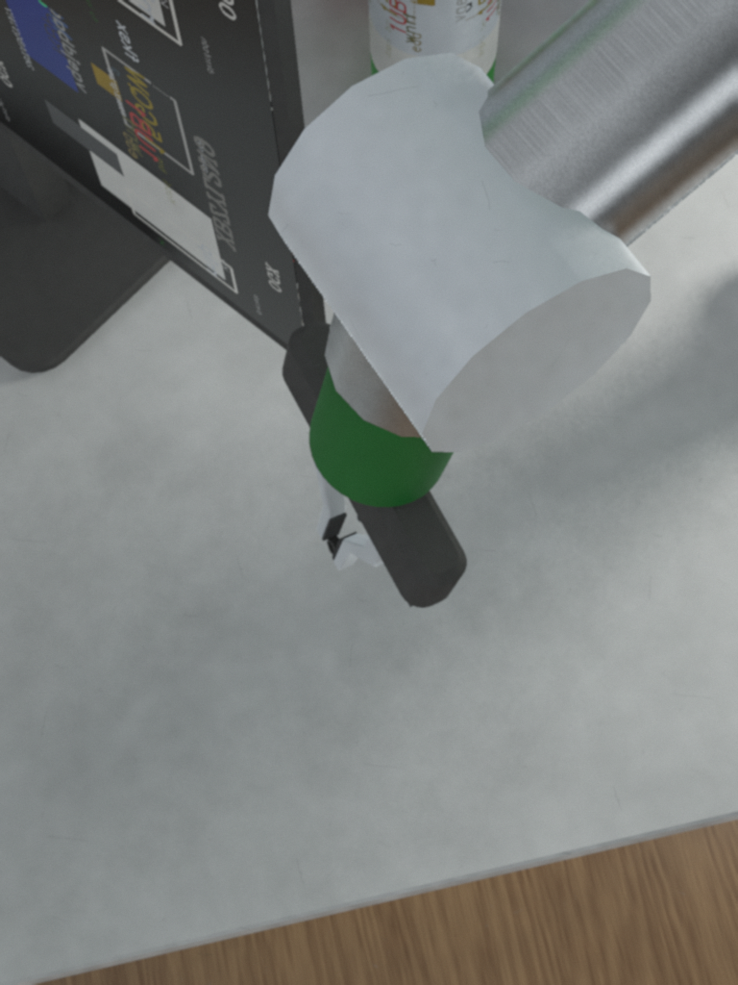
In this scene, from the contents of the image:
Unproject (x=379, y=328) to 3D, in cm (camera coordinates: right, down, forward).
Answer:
(0.3, -5.3, 43.9)

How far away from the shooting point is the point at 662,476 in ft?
2.824

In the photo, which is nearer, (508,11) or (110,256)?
(110,256)

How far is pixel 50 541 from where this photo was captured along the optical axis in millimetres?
855

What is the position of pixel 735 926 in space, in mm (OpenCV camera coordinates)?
(414, 490, 1527)

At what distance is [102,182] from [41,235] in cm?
19.5

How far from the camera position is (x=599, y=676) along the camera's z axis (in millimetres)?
814

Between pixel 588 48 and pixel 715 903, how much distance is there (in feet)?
4.280

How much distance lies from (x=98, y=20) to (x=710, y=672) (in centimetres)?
50.3

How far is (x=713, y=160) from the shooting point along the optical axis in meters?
0.441

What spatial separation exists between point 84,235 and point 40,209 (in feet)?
0.108

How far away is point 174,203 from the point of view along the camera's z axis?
693 mm

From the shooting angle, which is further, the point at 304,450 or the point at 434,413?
the point at 304,450

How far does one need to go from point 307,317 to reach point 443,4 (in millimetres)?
278

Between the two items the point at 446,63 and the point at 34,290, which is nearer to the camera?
the point at 446,63

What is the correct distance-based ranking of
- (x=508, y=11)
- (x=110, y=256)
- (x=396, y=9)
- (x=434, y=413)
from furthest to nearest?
(x=508, y=11), (x=110, y=256), (x=396, y=9), (x=434, y=413)

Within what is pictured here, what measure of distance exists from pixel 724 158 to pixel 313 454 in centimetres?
22.1

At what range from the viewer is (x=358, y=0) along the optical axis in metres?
1.009

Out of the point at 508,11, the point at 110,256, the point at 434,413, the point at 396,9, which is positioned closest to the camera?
the point at 434,413

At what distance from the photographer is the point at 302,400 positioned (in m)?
0.631

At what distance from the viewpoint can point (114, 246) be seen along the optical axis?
0.922 meters

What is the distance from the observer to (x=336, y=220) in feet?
1.454

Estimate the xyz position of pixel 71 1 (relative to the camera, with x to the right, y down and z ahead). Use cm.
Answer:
(-13.0, -21.4, 59.1)
